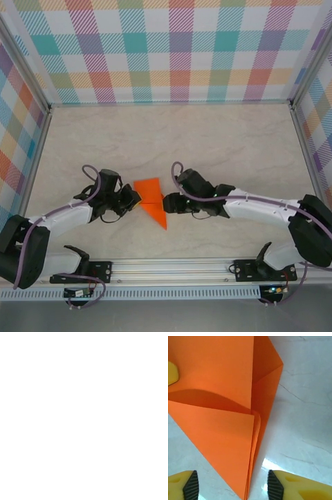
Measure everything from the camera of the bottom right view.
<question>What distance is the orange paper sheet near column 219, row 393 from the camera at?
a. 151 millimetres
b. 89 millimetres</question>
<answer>a</answer>
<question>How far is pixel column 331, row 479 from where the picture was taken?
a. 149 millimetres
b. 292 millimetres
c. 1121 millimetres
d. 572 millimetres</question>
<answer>a</answer>
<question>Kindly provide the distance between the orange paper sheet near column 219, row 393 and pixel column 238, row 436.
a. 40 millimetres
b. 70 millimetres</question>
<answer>a</answer>
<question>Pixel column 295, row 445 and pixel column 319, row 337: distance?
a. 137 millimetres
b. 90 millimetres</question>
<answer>b</answer>
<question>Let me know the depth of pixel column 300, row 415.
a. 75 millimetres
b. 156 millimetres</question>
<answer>b</answer>
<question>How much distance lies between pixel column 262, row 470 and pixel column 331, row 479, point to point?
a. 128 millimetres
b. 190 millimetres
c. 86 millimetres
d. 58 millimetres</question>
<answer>d</answer>
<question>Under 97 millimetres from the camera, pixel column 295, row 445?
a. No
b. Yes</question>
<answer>a</answer>
